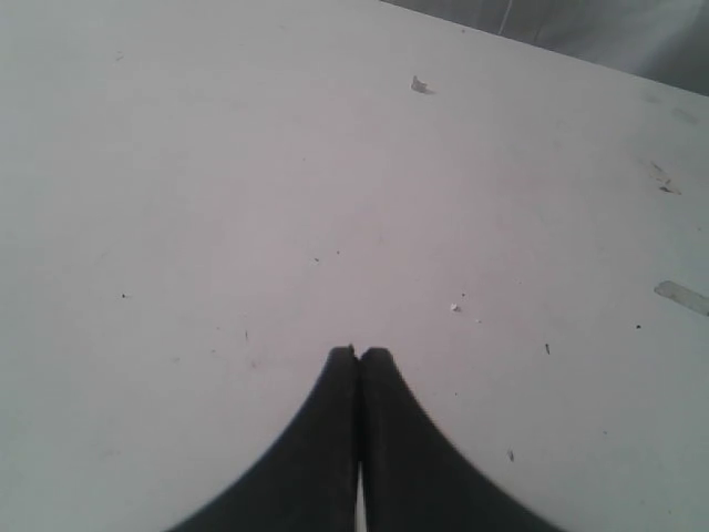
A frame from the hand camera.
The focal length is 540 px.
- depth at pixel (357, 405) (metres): 0.09
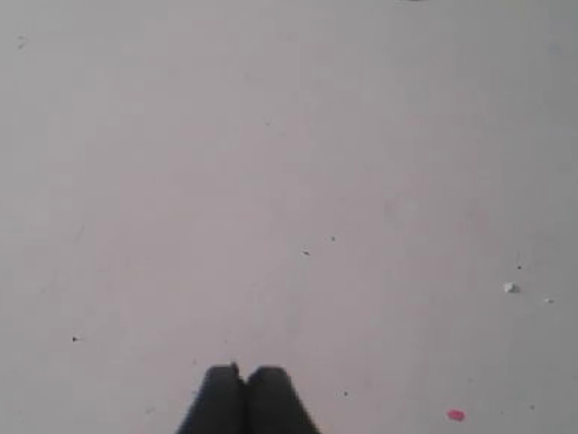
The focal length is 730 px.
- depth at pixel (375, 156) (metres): 0.38
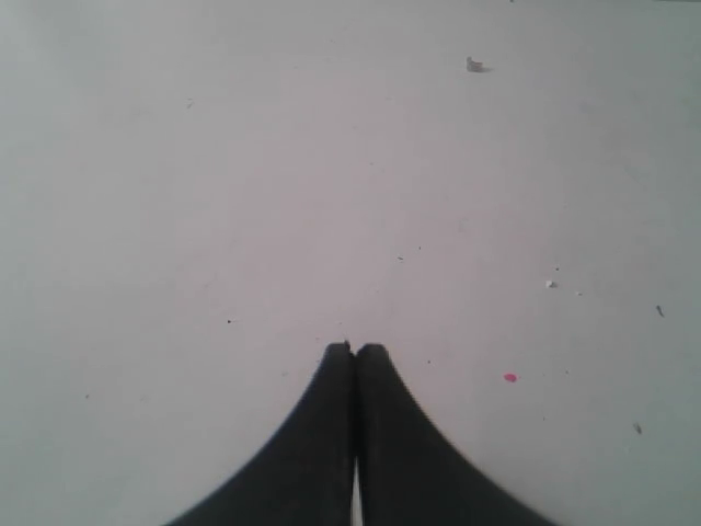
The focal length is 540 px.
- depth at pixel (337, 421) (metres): 0.08
